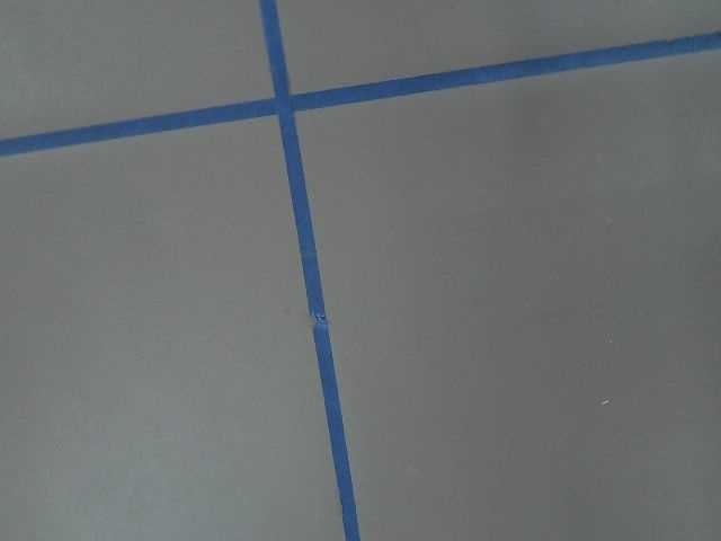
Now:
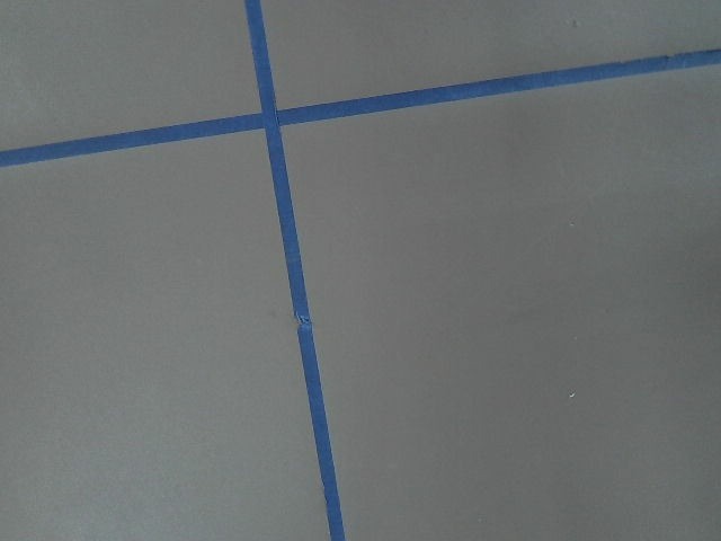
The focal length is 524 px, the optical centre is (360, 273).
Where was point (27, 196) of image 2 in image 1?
[31, 187]
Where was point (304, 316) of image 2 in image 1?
[320, 314]
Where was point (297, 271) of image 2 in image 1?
[313, 266]
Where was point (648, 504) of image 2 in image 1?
[682, 516]
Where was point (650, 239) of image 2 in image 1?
[695, 235]
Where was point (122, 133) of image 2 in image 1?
[128, 120]
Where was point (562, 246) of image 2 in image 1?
[598, 242]
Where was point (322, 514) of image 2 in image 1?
[338, 519]
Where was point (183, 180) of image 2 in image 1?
[192, 170]
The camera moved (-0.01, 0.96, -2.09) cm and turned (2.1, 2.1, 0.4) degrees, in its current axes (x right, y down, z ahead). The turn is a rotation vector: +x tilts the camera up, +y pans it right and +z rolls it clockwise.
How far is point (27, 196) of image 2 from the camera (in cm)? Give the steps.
In image 1: (31, 187)
Lens distortion: small
With the camera's turn undone = (31, 187) rotated by (-2.1, -2.1, -0.4) degrees = (5, 207)
Parallax in x = 5 − 27 = -22 px
Pixels from centre = 5 − 360 = -355 px
Depth = (focal length × move right − pixels from centre × move ahead) ÷ parallax = (524 × (-0.01) − (-355) × (-2.09)) ÷ (-22) = (-5.24 − 741.95) ÷ (-22) = -747.19 ÷ (-22) = 34.0 cm
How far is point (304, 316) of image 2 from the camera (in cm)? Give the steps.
In image 1: (320, 314)
Lens distortion: small
With the camera's turn undone = (320, 314) rotated by (-2.1, -2.1, -0.4) degrees = (301, 334)
Parallax in y = 334 − 316 = 18 px
Pixels from centre = 334 − 273 = 61 px
Depth = (focal length × move down − pixels from centre × move ahead) ÷ parallax = (524 × 0.96 − 61 × (-2.09)) ÷ 18 = (503.04 − (-127.49)) ÷ 18 = 630.53 ÷ 18 = 35.0 cm
